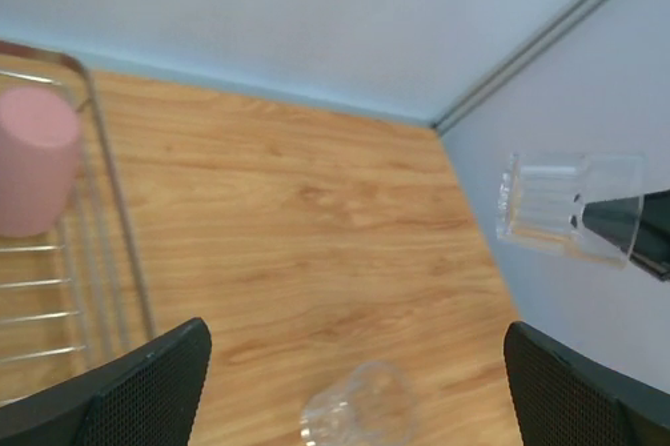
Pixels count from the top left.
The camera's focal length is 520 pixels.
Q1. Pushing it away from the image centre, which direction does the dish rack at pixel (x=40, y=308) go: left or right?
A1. left

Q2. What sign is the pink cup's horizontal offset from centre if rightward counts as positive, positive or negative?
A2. negative

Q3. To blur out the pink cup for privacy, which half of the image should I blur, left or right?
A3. left

